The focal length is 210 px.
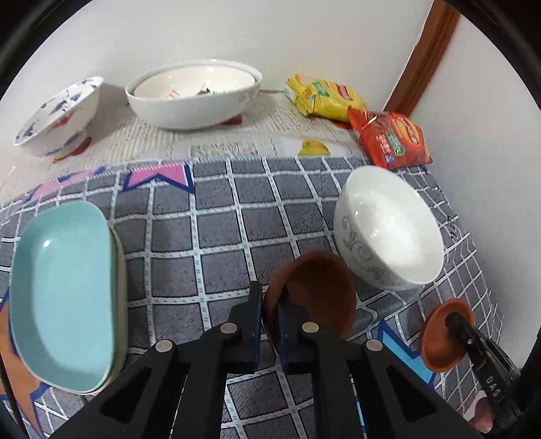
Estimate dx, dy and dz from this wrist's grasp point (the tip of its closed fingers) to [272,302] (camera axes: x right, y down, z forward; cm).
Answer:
(0.3, -0.1, -3.0)

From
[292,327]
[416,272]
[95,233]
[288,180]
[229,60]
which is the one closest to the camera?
[292,327]

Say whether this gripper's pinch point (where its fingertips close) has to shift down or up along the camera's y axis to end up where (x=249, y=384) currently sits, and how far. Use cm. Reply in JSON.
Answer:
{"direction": "down", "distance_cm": 7.3}

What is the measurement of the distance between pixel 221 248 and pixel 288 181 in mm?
105

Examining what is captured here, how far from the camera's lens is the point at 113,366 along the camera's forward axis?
0.259ft

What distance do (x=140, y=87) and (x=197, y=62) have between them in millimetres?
120

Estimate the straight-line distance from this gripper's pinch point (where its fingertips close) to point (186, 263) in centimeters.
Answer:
7.3

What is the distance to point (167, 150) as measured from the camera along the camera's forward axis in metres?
0.208

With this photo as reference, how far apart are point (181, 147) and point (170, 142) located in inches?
1.18

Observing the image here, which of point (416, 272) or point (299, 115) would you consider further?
point (299, 115)

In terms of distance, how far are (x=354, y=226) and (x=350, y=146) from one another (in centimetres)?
21.7

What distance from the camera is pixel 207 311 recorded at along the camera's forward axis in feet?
0.475

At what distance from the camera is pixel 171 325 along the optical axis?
130 mm

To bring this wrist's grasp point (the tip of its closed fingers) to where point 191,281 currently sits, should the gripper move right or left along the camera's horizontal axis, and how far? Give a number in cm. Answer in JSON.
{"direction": "left", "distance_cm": 5.9}

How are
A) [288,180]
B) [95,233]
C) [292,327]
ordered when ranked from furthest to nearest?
[288,180]
[95,233]
[292,327]

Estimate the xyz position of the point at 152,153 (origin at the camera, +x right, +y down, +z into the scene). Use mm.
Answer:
(-135, -95, 203)

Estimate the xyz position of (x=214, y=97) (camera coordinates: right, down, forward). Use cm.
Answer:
(-5.7, -14.8, 18.2)

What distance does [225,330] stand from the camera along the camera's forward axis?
7.5 cm

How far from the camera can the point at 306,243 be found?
0.623ft

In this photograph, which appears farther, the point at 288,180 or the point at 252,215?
the point at 288,180

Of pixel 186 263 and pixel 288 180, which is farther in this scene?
pixel 288 180

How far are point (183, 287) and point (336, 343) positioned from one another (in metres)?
0.122

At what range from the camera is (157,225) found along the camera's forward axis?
168 mm

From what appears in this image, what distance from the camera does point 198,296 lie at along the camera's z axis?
14.9 centimetres

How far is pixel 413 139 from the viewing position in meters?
0.272

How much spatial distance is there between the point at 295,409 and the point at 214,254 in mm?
143

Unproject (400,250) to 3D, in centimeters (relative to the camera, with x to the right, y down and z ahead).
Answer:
(14.0, 1.7, 18.8)
